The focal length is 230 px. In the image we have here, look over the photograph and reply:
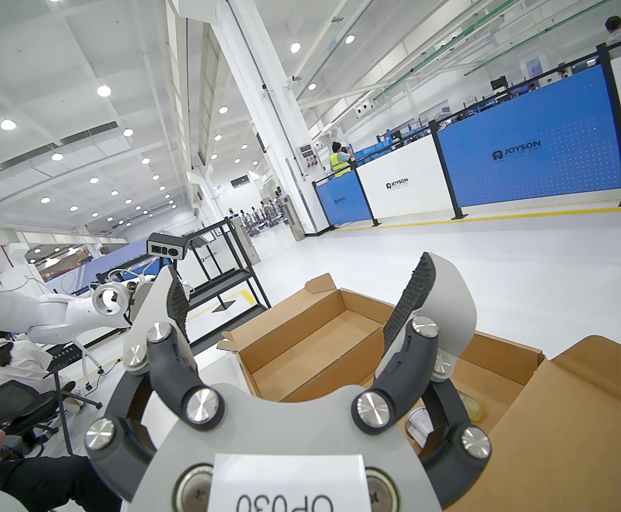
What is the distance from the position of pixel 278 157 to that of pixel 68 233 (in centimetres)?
561.3

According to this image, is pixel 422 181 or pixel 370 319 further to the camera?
pixel 422 181

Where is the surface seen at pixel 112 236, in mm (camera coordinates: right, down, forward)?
(-4621, -362, 5902)

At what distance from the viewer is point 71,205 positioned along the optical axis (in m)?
5.56

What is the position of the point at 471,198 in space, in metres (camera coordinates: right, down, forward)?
(2.041, -0.613, 2.631)

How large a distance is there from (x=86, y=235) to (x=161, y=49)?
481.4 cm

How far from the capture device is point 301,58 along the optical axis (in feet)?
15.59

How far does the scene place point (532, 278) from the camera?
135.7cm

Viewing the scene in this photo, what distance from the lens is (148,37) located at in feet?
10.49

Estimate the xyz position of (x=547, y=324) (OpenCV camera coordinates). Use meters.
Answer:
(1.227, 0.355, 1.046)

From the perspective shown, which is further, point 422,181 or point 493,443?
point 422,181

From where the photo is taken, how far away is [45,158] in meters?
4.08

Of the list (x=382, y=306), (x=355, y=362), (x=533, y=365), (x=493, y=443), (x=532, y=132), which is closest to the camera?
(x=493, y=443)

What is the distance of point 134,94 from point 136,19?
136.7 centimetres

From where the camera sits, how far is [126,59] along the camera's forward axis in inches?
131.53

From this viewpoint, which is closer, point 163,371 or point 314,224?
point 163,371

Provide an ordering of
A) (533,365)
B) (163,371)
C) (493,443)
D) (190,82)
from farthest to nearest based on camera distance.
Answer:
1. (190,82)
2. (533,365)
3. (493,443)
4. (163,371)

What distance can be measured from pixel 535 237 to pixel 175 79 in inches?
204.56

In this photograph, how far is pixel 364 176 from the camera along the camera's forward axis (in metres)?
3.77

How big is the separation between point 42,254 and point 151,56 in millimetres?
4890

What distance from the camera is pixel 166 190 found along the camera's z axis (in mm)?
6427

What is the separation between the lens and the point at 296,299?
0.84 metres

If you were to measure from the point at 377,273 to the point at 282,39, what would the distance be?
15.105 feet
